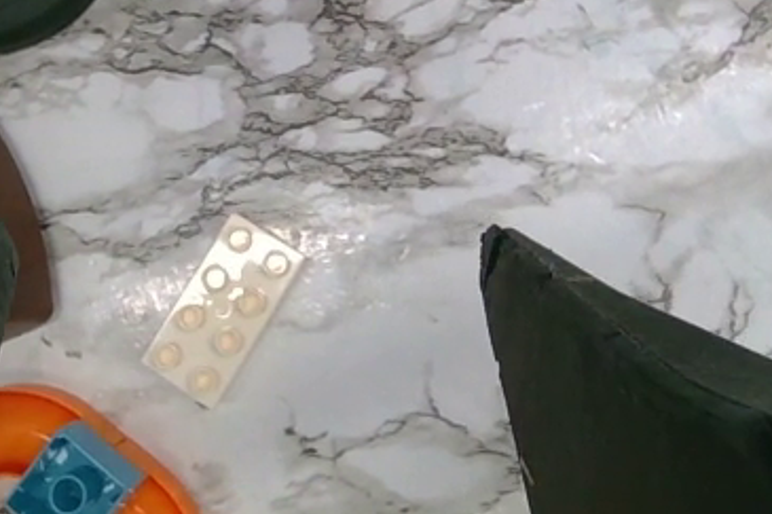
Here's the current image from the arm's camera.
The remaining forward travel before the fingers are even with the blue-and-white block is 0.9 centimeters.
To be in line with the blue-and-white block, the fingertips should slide 6.1 centimeters to the left.
